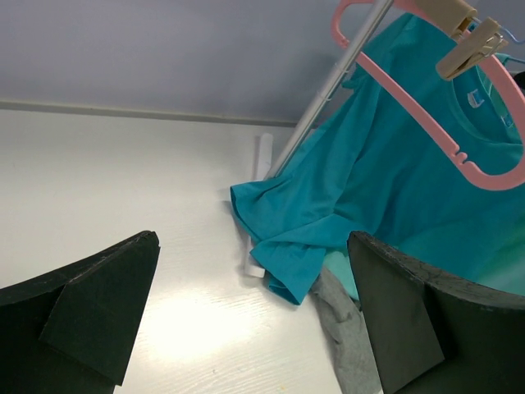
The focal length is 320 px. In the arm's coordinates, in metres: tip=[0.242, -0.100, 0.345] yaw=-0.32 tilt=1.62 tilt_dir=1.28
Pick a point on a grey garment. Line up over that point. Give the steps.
Grey garment: pixel (341, 318)
Going straight down, the gripper lands at: (160, 392)
Offset right in the image ~ 0.257 m
Offset up in the image ~ 0.121 m
Image right, in the arm's axes = (cos(yaw), sin(yaw)) = (cos(-0.32), sin(-0.32)) = (0.949, -0.315)
Image up, in the arm's axes = (-sin(yaw), cos(yaw)) = (0.315, 0.949)
Move = offset right * image right + offset up * image up = 0.257 * (0.949, -0.315) + 0.121 * (0.315, 0.949) = (0.282, 0.034) m
Goal = tip + move = (0.242, -0.100) + (0.282, 0.034) = (0.524, -0.066) m
Distance to move = sqrt(0.282**2 + 0.034**2) = 0.284 m
Lined up before the move (within 0.02 m)? 0.284 >= 0.02, so no
